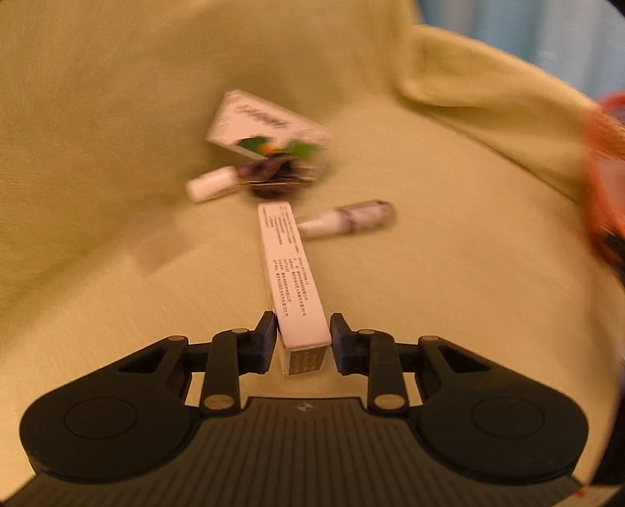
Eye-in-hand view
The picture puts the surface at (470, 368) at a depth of 0.075 m.
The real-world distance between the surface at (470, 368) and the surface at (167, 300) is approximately 0.212 m.
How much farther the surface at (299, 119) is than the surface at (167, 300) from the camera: 0.050 m.
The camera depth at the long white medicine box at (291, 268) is 0.174 m.
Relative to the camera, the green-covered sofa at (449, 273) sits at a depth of 0.235 m.
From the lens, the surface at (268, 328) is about 0.121 m away.
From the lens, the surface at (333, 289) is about 0.223 m away.
